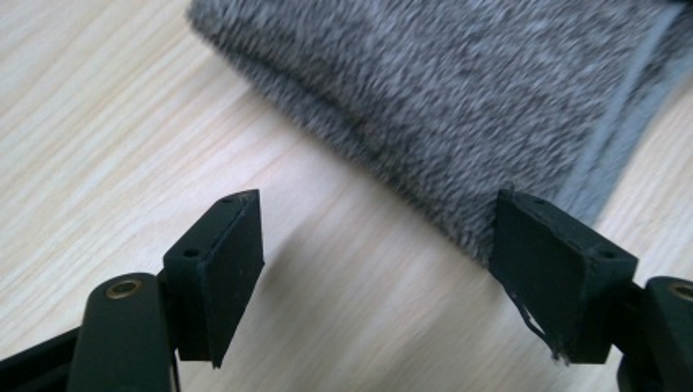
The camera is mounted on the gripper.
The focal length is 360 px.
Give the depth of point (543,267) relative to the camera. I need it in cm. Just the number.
7.2
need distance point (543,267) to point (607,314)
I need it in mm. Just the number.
13
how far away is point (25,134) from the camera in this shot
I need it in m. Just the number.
0.132
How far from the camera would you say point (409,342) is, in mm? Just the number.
99
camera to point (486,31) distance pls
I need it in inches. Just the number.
4.1
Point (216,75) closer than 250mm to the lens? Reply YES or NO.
YES
